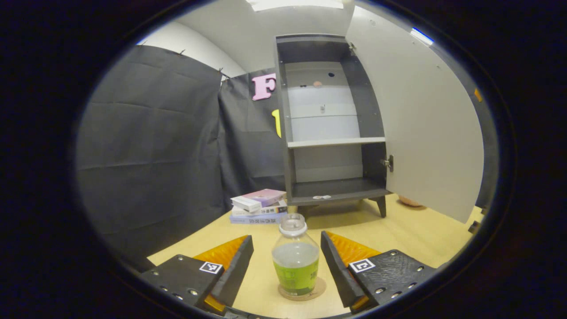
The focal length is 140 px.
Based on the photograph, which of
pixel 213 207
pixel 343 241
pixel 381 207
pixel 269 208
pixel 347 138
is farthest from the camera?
pixel 213 207

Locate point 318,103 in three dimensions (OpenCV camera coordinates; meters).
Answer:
(0.198, -0.357, 0.695)

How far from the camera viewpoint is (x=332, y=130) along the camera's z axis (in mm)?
700

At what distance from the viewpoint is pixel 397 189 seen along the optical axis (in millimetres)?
323

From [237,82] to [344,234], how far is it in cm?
162.4

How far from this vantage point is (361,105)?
0.567 metres

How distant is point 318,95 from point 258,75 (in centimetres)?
91.7

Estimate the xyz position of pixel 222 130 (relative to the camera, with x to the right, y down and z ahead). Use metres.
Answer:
(-0.505, -0.300, 1.097)

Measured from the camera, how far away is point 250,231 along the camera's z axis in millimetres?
478

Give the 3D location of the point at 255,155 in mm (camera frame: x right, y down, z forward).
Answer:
(-200, -52, 1057)

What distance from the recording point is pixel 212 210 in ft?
3.059

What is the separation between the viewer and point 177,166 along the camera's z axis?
0.735 metres

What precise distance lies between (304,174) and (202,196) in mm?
739

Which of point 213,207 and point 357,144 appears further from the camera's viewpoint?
point 213,207

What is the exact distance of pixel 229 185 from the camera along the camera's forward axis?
107.2cm

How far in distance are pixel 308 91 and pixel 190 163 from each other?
91.9 centimetres

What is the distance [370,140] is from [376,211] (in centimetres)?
35.7

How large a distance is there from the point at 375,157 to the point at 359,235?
35.3 centimetres

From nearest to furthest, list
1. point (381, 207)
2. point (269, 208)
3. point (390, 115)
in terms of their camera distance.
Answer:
point (390, 115) < point (381, 207) < point (269, 208)

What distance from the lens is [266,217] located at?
1.794ft

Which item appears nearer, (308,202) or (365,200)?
(308,202)

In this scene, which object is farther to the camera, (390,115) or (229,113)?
(229,113)

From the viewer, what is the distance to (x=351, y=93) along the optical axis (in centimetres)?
66.1
